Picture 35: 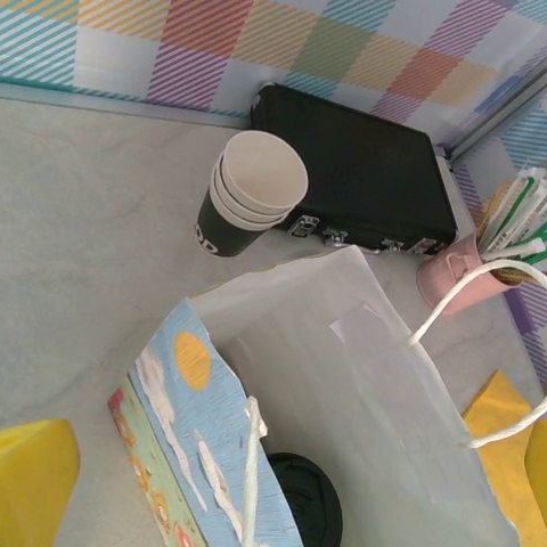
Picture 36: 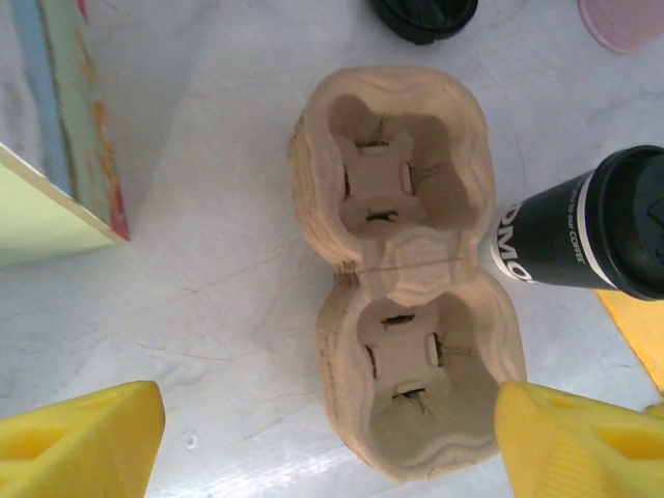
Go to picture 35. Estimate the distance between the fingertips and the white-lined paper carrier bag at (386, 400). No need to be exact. The gap is 21 cm.
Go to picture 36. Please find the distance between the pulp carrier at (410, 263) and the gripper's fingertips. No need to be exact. 13 cm in a straight line.
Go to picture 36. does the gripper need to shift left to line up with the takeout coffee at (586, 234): no
